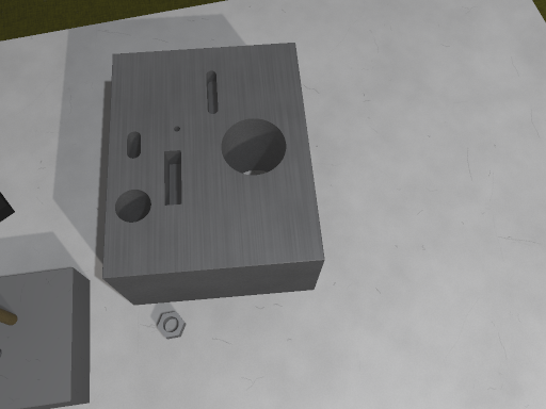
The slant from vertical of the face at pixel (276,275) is 0°.
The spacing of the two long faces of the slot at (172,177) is 11 mm.
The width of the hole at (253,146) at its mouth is 42 mm.
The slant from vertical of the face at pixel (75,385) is 1°.
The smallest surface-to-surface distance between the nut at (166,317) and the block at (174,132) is 9 mm.
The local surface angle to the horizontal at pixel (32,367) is 0°.
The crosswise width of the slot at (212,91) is 7 mm.
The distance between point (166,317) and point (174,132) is 126 mm.
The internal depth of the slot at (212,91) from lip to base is 11 mm.
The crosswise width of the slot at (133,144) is 9 mm.
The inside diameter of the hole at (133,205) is 22 mm.
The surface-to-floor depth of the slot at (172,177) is 18 mm.
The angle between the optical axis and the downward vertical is 23°.
